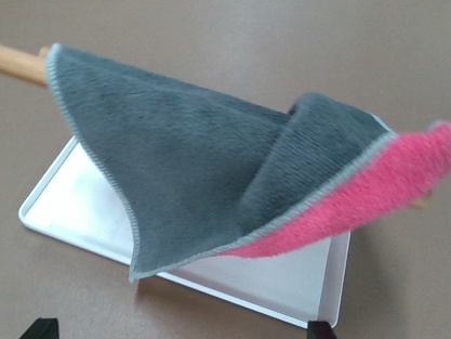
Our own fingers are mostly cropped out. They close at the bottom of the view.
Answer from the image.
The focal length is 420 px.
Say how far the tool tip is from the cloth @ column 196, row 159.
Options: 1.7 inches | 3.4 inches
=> 3.4 inches
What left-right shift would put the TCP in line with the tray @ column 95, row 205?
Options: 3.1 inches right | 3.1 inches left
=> 3.1 inches left
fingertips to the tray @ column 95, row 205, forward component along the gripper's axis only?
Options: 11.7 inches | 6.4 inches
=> 6.4 inches
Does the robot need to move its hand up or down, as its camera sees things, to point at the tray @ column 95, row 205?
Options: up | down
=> up
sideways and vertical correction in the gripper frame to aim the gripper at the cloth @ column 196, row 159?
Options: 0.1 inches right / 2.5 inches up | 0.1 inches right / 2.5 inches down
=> 0.1 inches right / 2.5 inches up
